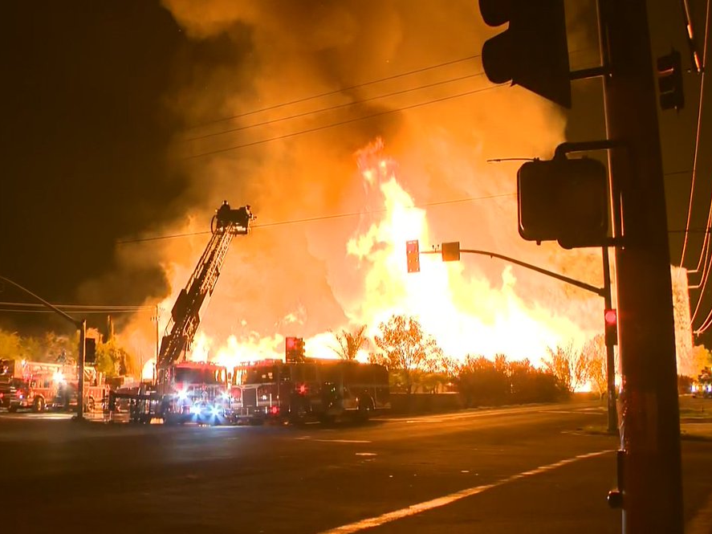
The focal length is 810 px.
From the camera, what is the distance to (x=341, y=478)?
46.4ft

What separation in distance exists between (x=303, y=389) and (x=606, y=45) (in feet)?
100

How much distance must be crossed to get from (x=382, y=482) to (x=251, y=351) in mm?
56629

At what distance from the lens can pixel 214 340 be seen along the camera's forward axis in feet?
230

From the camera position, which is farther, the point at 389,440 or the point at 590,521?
the point at 389,440

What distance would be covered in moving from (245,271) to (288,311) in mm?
5142

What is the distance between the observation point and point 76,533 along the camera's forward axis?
29.2 ft

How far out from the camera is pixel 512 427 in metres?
28.5

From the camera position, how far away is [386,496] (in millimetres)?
11932

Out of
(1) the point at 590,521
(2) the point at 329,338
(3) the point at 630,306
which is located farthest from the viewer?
(2) the point at 329,338

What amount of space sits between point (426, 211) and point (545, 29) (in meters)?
63.6

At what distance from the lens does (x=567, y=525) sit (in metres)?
9.70

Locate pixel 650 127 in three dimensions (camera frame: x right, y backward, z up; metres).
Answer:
(1.31, -3.67, 0.62)

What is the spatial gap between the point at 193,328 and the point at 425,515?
103 ft

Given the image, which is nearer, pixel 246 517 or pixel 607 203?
pixel 607 203

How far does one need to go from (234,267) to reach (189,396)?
3506cm

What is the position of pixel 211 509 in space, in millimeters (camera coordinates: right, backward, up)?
(-1894, -10598, -3178)

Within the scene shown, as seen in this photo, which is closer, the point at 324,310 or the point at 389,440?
the point at 389,440

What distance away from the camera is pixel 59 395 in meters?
49.8

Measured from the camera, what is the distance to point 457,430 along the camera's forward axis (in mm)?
27357

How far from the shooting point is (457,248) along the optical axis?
28.8m

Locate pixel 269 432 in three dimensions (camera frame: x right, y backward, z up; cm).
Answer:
(-296, -2762, -563)

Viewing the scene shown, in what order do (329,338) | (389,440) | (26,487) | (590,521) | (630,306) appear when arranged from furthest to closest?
(329,338), (389,440), (26,487), (590,521), (630,306)
